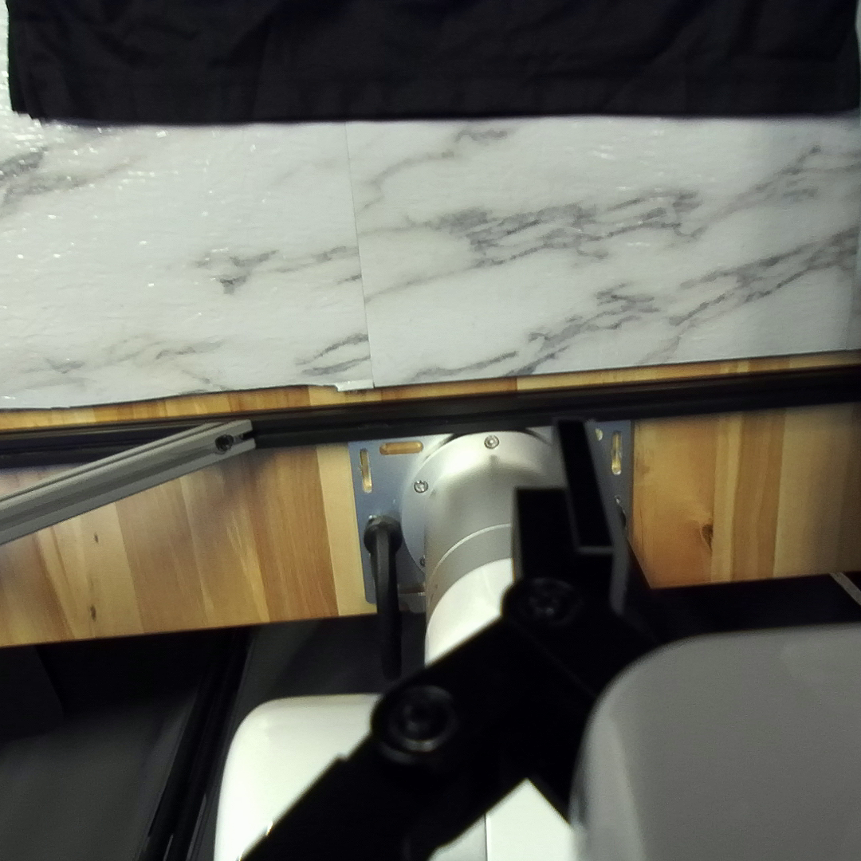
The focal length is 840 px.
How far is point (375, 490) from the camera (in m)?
0.561
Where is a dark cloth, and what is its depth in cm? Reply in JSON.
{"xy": [116, 60], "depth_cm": 45.6}
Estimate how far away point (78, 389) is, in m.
0.522
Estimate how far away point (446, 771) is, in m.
0.092
